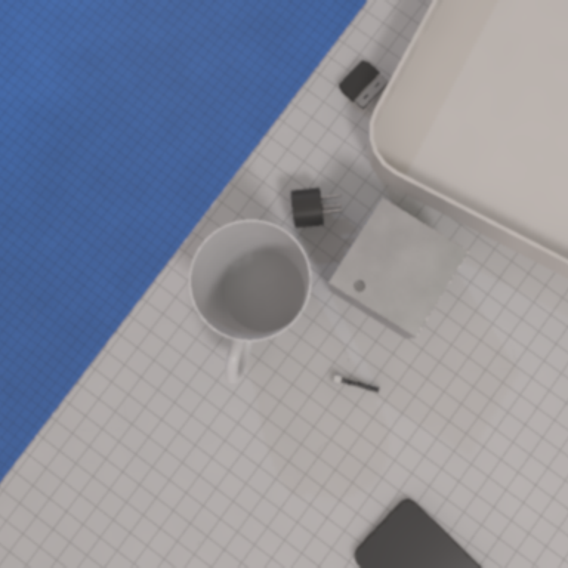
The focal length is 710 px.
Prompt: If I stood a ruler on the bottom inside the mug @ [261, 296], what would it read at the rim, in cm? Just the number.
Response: 10

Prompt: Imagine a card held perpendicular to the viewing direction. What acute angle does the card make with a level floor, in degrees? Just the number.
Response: 7

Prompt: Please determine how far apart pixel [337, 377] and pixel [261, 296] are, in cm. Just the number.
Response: 10

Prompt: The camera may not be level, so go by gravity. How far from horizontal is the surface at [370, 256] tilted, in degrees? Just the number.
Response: 0

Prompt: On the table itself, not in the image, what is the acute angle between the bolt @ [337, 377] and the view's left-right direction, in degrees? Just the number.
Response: 16

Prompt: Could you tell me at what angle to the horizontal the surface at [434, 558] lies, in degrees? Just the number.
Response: 0

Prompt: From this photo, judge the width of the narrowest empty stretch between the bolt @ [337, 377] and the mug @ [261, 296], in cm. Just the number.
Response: 6

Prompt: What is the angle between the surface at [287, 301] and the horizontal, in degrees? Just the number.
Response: 0

